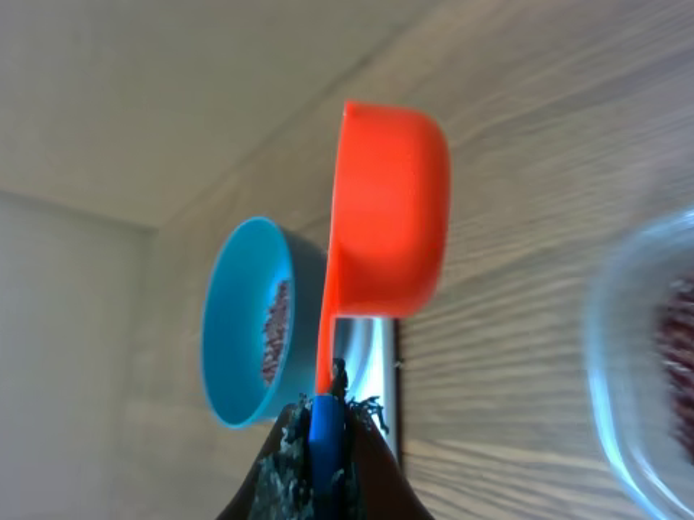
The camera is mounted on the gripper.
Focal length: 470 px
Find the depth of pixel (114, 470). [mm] 959 millimeters
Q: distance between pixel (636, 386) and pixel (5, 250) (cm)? 107.6 centimeters
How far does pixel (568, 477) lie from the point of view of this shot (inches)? 10.0 inches
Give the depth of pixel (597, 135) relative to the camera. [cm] 27.8 centimeters
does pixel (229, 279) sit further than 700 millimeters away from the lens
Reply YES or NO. NO
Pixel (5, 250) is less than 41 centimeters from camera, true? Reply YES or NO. NO
